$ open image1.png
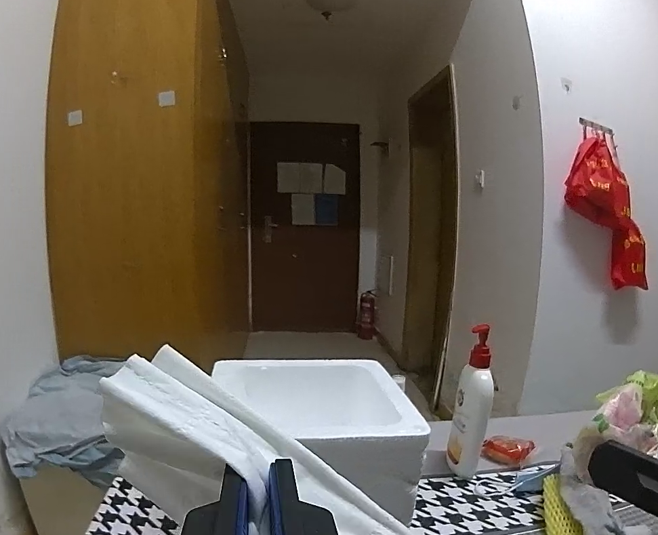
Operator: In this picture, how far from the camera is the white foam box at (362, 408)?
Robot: 0.41 m
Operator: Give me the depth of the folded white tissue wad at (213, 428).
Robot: 0.11 m
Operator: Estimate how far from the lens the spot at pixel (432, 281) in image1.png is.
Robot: 3.02 m
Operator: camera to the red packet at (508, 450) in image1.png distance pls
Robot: 0.52 m
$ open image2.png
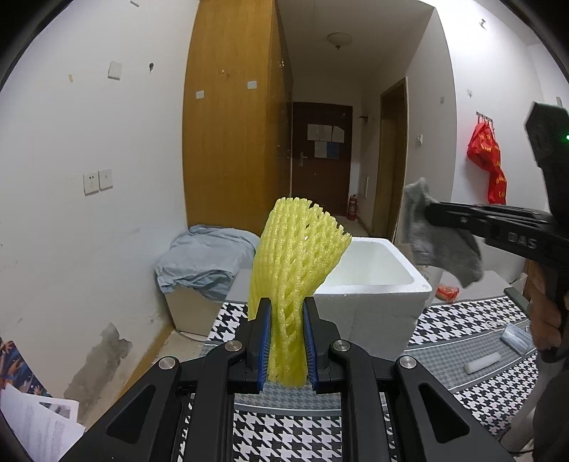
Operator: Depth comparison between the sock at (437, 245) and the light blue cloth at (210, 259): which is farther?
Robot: the light blue cloth
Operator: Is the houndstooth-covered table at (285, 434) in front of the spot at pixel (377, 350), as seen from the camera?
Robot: yes
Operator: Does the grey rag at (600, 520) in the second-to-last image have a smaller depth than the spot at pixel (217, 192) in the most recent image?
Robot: yes
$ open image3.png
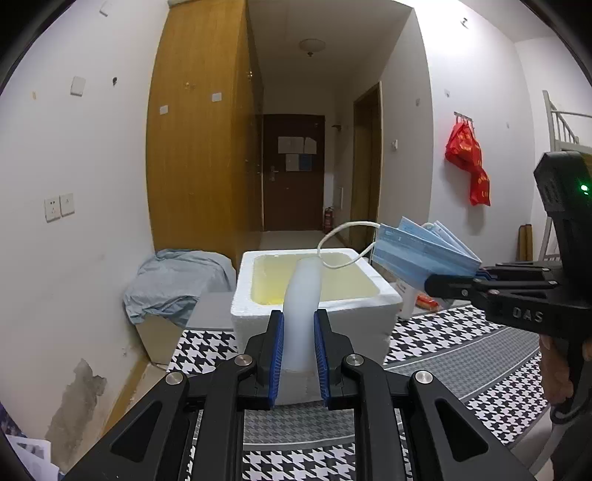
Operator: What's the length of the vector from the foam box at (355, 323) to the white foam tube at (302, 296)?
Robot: 0.11 m
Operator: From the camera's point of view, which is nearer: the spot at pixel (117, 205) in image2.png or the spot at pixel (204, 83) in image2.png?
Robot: the spot at pixel (117, 205) in image2.png
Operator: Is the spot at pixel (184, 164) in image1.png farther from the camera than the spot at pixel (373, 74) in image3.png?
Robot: no
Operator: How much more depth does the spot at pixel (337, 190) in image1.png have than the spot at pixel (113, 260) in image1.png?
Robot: 2.62 m
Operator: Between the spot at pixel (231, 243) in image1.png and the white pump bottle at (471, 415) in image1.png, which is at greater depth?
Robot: the spot at pixel (231, 243) in image1.png
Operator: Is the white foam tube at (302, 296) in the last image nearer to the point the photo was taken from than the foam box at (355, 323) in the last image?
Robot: yes
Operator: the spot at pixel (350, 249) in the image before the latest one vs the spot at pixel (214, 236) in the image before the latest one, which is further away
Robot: the spot at pixel (214, 236) in the image before the latest one
